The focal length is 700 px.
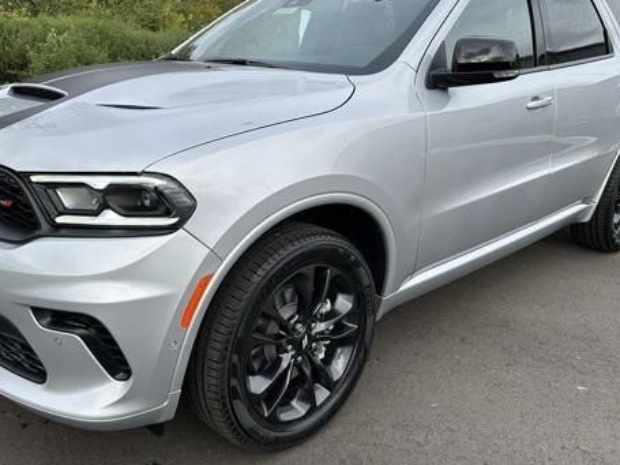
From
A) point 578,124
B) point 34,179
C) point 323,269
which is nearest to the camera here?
point 34,179

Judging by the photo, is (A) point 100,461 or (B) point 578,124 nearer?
(A) point 100,461

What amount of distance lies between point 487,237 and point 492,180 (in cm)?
30

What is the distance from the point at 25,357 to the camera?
217 centimetres

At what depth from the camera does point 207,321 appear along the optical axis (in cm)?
216

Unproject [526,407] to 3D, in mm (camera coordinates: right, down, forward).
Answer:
(885, 713, 2933)

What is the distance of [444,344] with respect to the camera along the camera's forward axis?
3.45 meters

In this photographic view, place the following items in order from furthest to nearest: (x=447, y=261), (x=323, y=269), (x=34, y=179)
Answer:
(x=447, y=261), (x=323, y=269), (x=34, y=179)

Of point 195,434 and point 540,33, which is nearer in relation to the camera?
point 195,434

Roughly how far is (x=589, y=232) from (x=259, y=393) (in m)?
3.08

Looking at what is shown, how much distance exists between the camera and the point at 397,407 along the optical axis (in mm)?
2899

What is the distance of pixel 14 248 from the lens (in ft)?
6.52

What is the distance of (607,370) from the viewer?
3271mm

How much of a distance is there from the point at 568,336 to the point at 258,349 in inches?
75.4

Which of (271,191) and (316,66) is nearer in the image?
(271,191)

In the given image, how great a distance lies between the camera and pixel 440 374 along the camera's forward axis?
3.17 m

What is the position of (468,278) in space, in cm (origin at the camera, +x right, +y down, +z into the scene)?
(95, 28, 428)

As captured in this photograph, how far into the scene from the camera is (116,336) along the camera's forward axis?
1.96 meters

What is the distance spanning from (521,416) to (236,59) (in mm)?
1989

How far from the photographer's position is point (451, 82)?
280 centimetres

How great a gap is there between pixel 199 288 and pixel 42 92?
3.58ft

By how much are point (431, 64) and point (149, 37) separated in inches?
432

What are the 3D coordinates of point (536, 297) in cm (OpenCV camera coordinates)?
(129, 37, 406)
